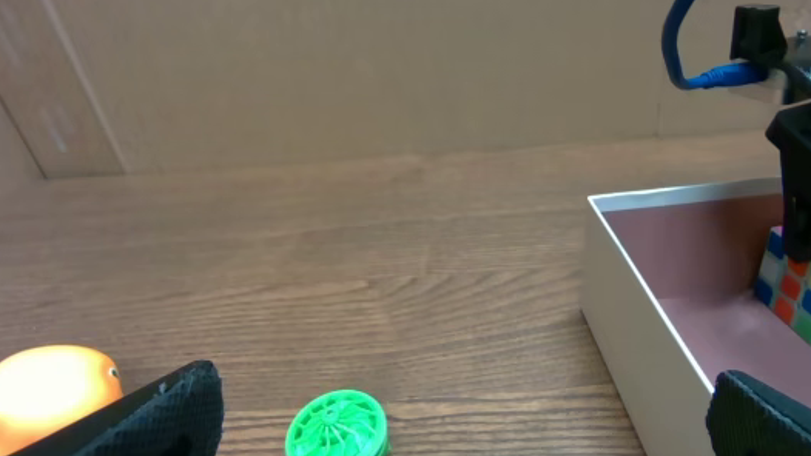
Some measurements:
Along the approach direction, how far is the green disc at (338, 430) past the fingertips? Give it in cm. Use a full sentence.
To be level with the green disc at (338, 430), the gripper must still advance 10.5 cm.

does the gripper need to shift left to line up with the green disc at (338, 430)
Yes.

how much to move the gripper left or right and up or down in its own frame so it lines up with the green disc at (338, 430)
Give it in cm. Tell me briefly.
Move the gripper 6.5 cm left and 13.7 cm down.

